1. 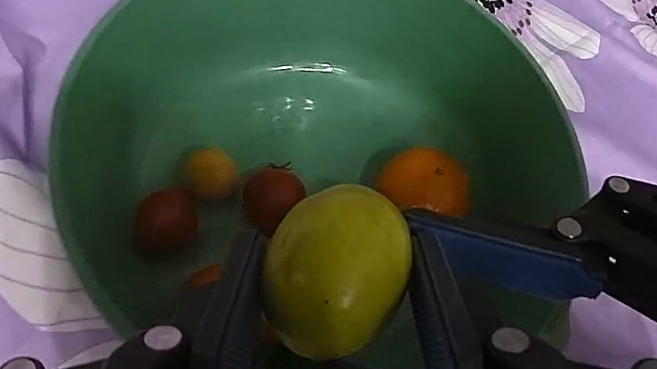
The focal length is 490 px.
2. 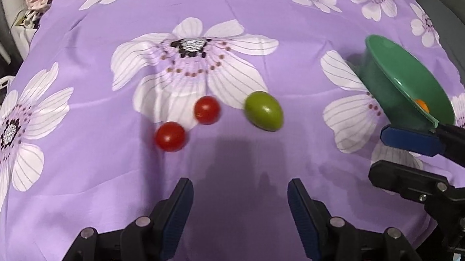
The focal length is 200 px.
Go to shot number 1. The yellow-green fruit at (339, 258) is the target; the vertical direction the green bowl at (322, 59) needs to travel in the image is down.
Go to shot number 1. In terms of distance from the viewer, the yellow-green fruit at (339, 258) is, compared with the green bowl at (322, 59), closer.
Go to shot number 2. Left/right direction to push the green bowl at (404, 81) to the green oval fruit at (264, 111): left.
